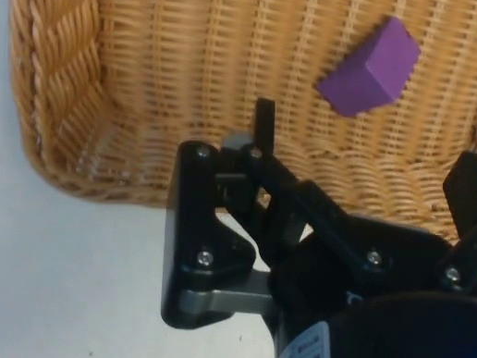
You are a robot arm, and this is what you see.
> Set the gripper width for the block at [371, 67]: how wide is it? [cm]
3.9 cm.
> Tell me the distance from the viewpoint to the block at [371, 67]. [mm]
302 mm.
